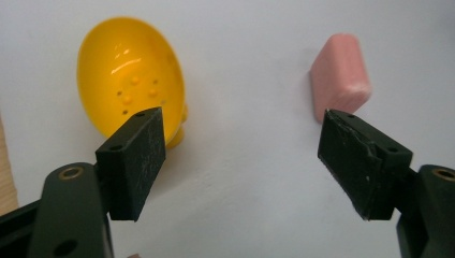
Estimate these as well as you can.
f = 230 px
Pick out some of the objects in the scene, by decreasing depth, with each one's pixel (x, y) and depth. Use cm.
1. yellow plastic soap dish: [126, 67], 20.5 cm
2. pink soap bar: [339, 75], 20.2 cm

